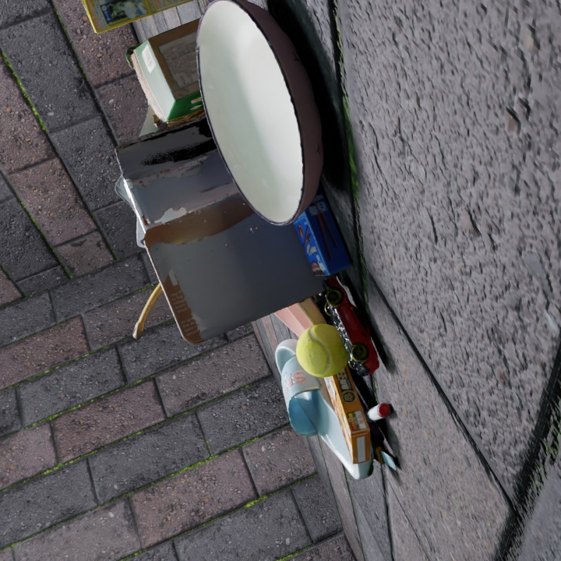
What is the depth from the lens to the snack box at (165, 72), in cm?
89.0
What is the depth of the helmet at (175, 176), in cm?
105.7
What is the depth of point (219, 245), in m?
0.715
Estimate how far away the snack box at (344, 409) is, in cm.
91.0
